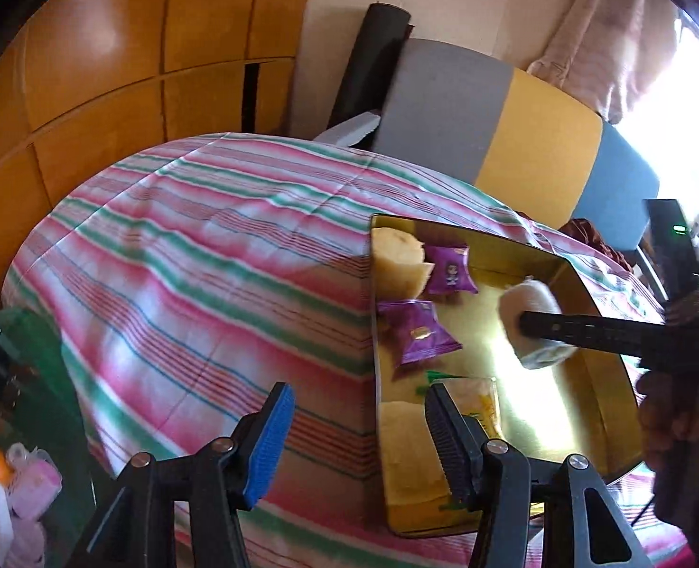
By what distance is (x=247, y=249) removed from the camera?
0.296 metres

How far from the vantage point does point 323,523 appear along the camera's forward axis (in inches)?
5.26

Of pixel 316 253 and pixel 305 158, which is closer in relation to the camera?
pixel 316 253

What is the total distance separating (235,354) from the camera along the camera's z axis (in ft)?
0.689

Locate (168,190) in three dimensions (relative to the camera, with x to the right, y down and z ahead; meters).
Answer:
(-0.273, -0.147, 0.365)

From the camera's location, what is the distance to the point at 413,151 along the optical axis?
90.0cm

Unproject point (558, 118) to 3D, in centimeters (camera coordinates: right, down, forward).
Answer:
(67.6, -57.2, 66.1)

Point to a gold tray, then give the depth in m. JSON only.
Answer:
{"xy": [573, 406], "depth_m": 0.213}

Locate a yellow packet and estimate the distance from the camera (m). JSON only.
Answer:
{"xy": [478, 402], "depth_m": 0.177}

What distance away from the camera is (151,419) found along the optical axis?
15.7cm

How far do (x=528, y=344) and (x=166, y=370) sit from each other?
27.9 cm

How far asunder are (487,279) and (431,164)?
2.343ft

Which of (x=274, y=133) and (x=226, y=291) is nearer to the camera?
(x=226, y=291)

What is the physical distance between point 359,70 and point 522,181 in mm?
687

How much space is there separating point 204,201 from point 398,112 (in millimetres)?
769

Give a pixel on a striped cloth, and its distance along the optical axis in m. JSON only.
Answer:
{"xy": [194, 264], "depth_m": 0.271}

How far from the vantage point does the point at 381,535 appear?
0.427 feet

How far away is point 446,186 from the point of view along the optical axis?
0.465 meters

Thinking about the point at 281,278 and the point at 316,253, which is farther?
the point at 316,253

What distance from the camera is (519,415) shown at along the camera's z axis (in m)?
0.204
